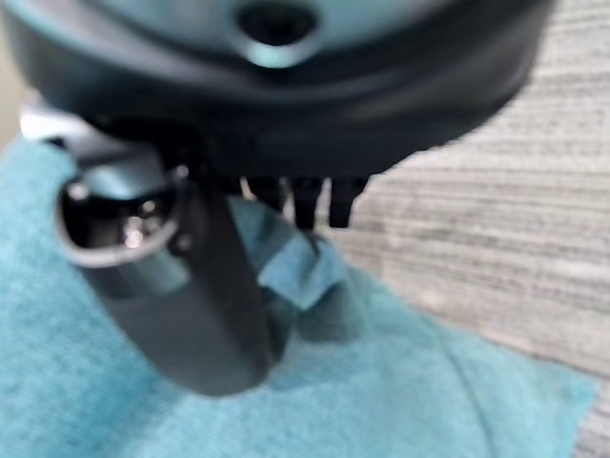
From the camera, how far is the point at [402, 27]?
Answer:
4.1 centimetres.
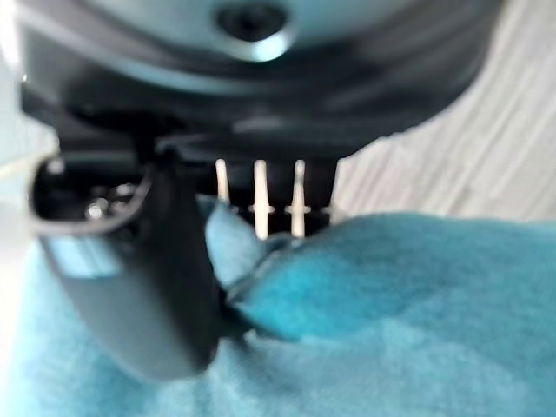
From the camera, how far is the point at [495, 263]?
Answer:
9.1 centimetres.
